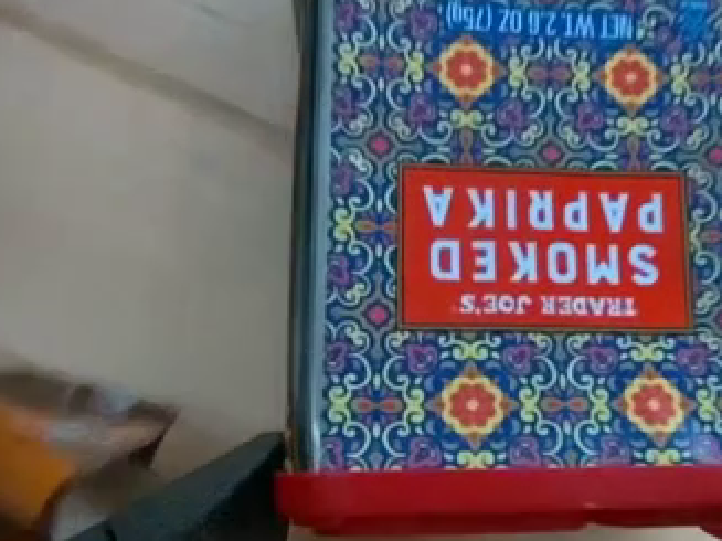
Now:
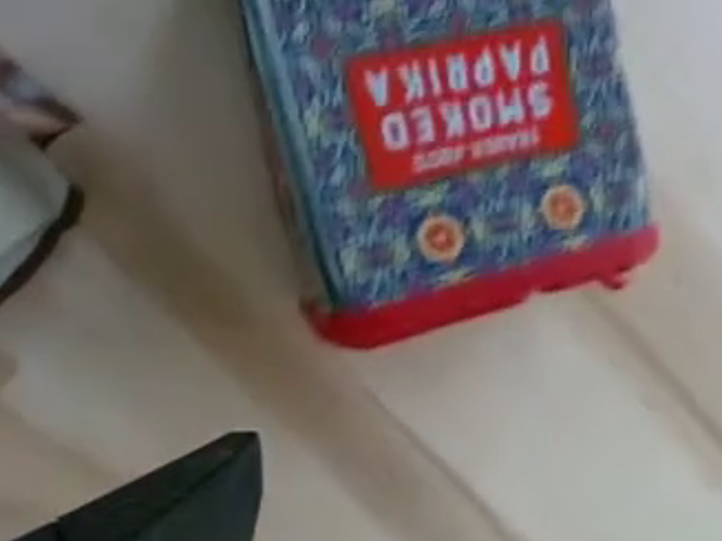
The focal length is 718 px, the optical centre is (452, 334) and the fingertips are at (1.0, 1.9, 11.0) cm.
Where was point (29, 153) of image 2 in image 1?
[133, 476]
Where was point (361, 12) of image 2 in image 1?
[437, 120]
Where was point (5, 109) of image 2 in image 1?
[95, 437]
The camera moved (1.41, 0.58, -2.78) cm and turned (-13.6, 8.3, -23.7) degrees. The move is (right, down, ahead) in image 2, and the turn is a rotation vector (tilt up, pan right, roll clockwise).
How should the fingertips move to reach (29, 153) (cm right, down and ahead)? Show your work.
Same point in image 1: (133, 476)
Lens distortion: small, but the parallax is too slight for a reliable depth
Estimated depth ≈ 11.3 cm
Right of the camera = (x - centre x) * depth / focal length = (29 - 452) * 11.3 / 718 = -6.7 cm
Down from the camera = (y - centre y) * depth / focal length = (153 - 334) * 11.3 / 718 = -2.8 cm
From the fingertips = (right, down, depth) - fingertips = (-6.7, -2.8, 11.3) - (1.0, 1.9, 11.0) = (-7.7, -4.7, 0.3) cm
Between the fingers? no
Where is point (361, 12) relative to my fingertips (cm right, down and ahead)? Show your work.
Same point in image 1: (437, 120)
Lens distortion: small
With the camera's turn undone = (437, 120) rotated by (13.6, -8.3, 23.7) degrees = (463, -89)
Parallax in x = 463 - 361 = 102 px
Pixels from centre = 463 - 452 = 11 px
Depth = (focal length * move right - pixels from centre * move ahead) / parallax = (718 * 1.41 - 11 * (-2.78)) / 102 = (1012.38 - (-30.58)) / 102 = 1042.96 / 102 = 10.2 cm
Right of the camera = (x - centre x) * depth / focal length = (361 - 452) * 10.2 / 718 = -1.3 cm
Down from the camera = (y - centre y) * depth / focal length = (12 - 334) * 10.2 / 718 = -4.6 cm
From the fingertips = (right, down, depth) - fingertips = (-1.3, -4.6, 10.2) - (1.0, 1.9, 11.0) = (-2.3, -6.5, -0.8) cm
Between the fingers? no
